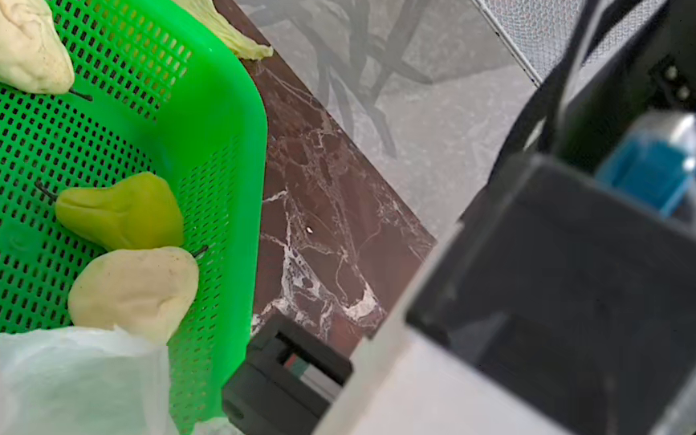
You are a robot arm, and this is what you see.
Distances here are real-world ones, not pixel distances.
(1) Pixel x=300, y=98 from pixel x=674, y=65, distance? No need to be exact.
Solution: My estimate is 60 cm.
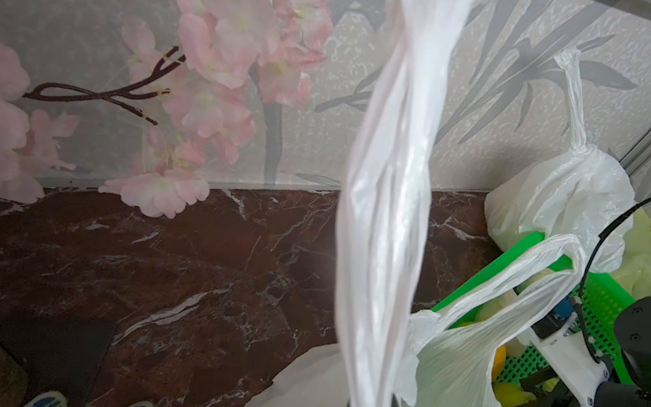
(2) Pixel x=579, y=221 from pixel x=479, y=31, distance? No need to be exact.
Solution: My estimate is 30 cm.
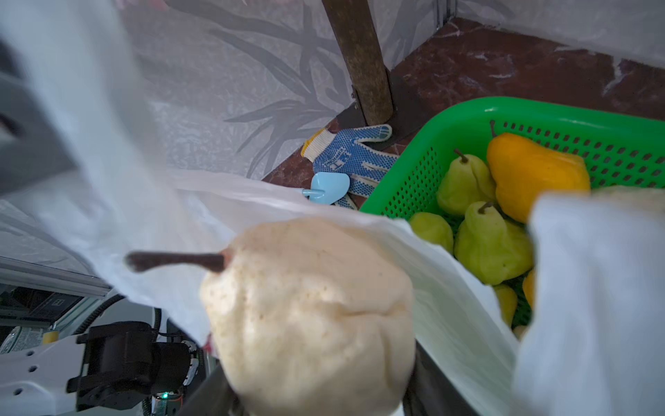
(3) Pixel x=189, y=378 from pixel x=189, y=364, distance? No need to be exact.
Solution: My estimate is 2 cm.
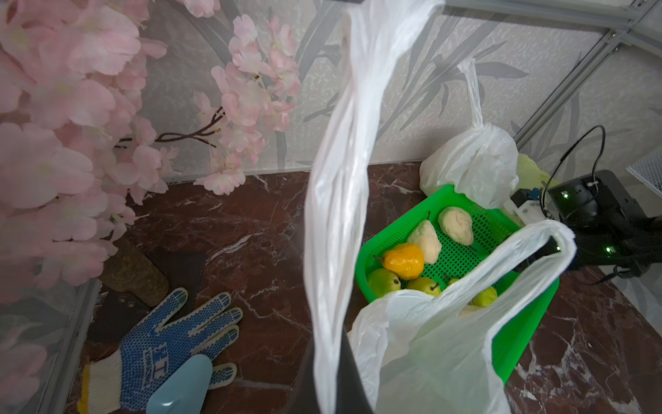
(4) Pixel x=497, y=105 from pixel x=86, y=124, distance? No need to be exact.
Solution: My estimate is 88 cm.
